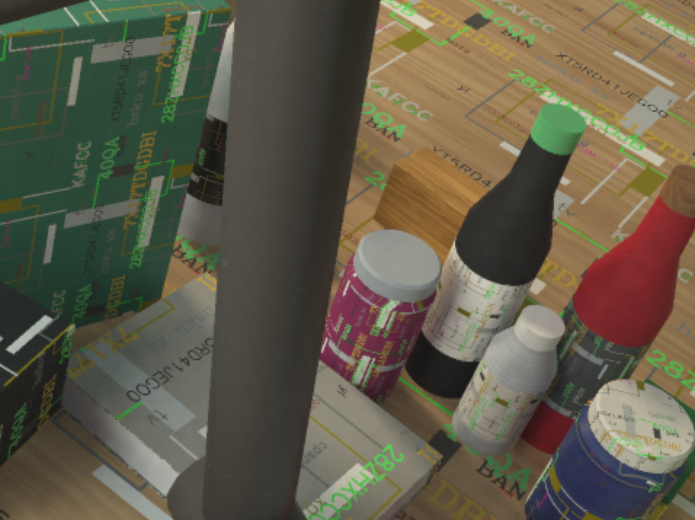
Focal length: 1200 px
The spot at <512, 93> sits 122 cm from the camera.
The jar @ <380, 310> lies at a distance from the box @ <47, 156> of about 23 cm.
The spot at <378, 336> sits 79 cm from the camera.
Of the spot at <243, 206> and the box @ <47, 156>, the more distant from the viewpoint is the box @ <47, 156>.
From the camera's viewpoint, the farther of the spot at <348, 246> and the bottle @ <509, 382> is the spot at <348, 246>.
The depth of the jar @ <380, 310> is 77 cm.
